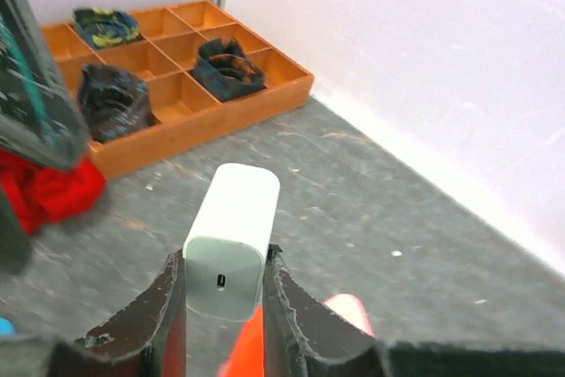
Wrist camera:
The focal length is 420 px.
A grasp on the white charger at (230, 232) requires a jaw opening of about 2.5 centimetres.
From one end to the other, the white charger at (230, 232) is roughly 5.7 centimetres.
